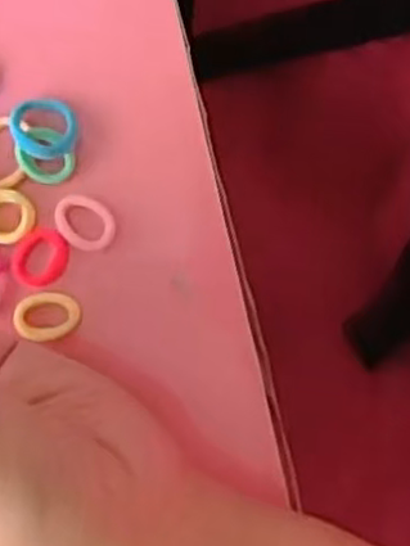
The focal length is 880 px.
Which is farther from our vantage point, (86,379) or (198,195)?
(198,195)

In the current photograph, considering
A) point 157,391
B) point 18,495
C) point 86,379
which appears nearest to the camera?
point 18,495

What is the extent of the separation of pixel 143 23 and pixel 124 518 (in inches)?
6.57

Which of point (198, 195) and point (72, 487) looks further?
point (198, 195)

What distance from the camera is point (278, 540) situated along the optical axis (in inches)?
10.29

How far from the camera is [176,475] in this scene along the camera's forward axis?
254 millimetres

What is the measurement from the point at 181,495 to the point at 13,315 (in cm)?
9.1

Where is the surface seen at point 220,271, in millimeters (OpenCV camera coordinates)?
(5, -1, 302)

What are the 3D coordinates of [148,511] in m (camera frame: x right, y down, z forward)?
(-0.015, 0.063, 0.241)

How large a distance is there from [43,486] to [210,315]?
0.09m

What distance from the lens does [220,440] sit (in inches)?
11.53

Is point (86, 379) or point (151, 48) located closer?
point (86, 379)

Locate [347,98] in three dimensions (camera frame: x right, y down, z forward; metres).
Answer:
(0.088, -0.108, 0.538)

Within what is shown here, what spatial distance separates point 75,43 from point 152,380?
0.400 feet

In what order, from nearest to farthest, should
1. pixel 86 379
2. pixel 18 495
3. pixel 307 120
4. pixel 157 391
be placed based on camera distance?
pixel 18 495 < pixel 86 379 < pixel 157 391 < pixel 307 120

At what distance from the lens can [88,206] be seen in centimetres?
30.0

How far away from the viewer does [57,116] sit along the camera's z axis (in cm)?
30.0

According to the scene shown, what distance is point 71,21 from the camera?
1.006 feet

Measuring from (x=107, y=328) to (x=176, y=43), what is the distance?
0.10 m

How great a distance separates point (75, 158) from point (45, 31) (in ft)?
0.16

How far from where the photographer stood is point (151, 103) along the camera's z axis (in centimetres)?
30.4

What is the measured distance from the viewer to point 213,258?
0.992ft

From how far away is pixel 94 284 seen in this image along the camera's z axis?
11.79 inches
